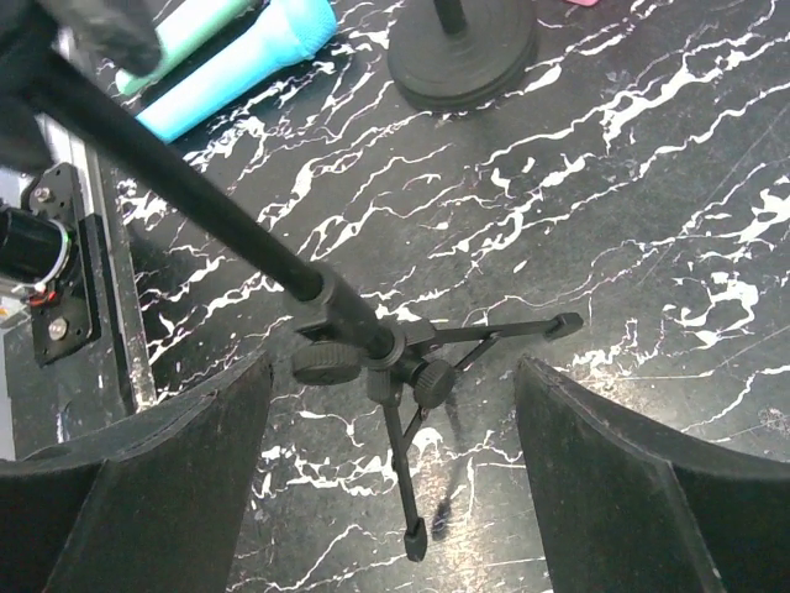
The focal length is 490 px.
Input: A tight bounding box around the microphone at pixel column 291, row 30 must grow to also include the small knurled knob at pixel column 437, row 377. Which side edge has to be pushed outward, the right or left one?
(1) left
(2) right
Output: (2)
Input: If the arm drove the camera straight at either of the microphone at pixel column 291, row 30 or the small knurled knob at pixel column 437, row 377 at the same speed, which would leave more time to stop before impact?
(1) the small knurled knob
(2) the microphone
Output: (2)
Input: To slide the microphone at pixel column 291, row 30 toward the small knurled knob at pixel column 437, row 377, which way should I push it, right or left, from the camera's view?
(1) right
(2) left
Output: (1)
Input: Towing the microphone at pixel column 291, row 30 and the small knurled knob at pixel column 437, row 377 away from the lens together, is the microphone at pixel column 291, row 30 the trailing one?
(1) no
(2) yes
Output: (1)
